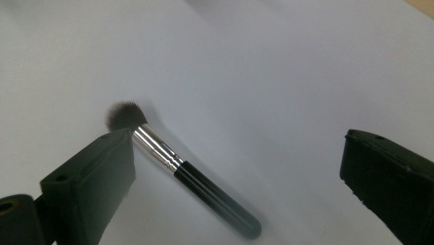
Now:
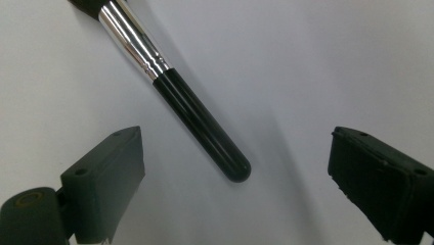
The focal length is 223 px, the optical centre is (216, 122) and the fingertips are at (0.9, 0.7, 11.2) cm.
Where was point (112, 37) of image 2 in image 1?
[140, 148]
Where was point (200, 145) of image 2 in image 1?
[216, 216]
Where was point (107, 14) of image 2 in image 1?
[137, 135]
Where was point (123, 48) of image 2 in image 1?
[149, 154]
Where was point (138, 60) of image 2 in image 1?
[161, 160]
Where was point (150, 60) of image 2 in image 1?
[170, 159]
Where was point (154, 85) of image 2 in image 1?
[175, 176]
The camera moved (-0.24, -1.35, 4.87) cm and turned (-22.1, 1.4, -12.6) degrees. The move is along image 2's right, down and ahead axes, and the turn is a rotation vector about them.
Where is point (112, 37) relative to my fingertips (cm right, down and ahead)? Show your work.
In image 1: (140, 148)
Lens distortion: small
Without the rotation = (140, 148) rotated by (22.1, -1.4, 12.6) degrees = (136, 42)
Disparity in x = 136 − 112 = 24 px
Pixels from centre = 136 − 216 = -80 px
Depth = (focal length × move right − pixels from centre × move ahead) ÷ disparity = (223 × (-0.24) − (-80) × 4.87) ÷ 24 = (-53.52 − (-389.6)) ÷ 24 = 336.08 ÷ 24 = 14.0 cm
Right of the camera = (x − centre x) × depth ÷ focal length = (112 − 216) × 14.0 ÷ 223 = -6.5 cm
Down from the camera = (y − centre y) × depth ÷ focal length = (37 − 122) × 14.0 ÷ 223 = -5.3 cm
From the fingertips = (right, down, depth) − fingertips = (-6.5, -5.3, 14.0) − (0.9, 0.7, 11.2) = (-7.4, -6.0, 2.8) cm
Between the fingers? no
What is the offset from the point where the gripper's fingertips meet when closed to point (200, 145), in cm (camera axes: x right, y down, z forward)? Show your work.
In image 1: (216, 216)
Lens distortion: small
Without the rotation = (216, 216) rotated by (22.1, -1.4, 12.6) degrees = (201, 123)
Disparity in y = 123 − 145 = -22 px
Pixels from centre = 123 − 122 = 1 px
Depth = (focal length × move down − pixels from centre × move ahead) ÷ disparity = (223 × (-1.35) − 1 × 4.87) ÷ (-22) = (-301.05 − 4.87) ÷ (-22) = -305.92 ÷ (-22) = 13.9 cm
Right of the camera = (x − centre x) × depth ÷ focal length = (200 − 216) × 13.9 ÷ 223 = -1.0 cm
Down from the camera = (y − centre y) × depth ÷ focal length = (145 − 122) × 13.9 ÷ 223 = 1.4 cm
From the fingertips = (right, down, depth) − fingertips = (-1.0, 1.4, 13.9) − (0.9, 0.7, 11.2) = (-1.9, 0.7, 2.7) cm
Between the fingers? no
